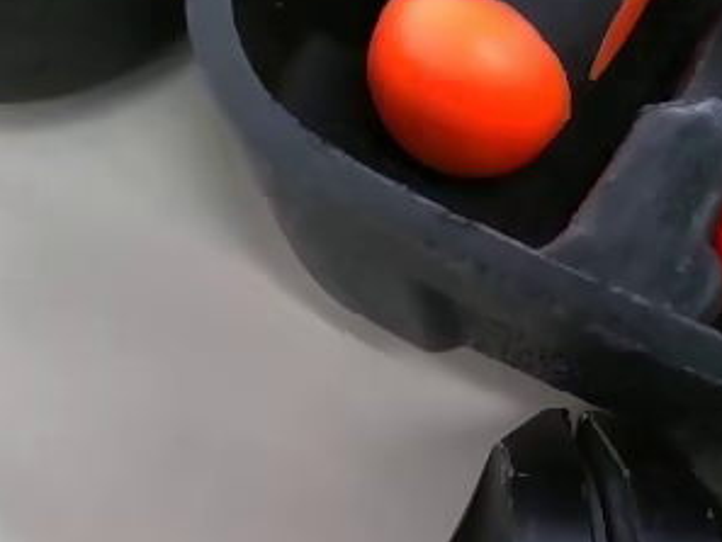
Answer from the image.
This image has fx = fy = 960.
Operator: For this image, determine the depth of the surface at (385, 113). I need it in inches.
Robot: Approximately 4.1 in.
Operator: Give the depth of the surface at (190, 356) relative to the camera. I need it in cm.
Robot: Approximately 10.9 cm.
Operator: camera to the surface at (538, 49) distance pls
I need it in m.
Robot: Approximately 0.099 m.
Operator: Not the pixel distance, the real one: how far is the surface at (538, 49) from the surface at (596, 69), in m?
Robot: Approximately 0.009 m.
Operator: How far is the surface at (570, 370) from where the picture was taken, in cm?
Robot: Approximately 8.5 cm.
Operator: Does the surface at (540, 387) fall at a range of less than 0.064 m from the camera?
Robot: No.
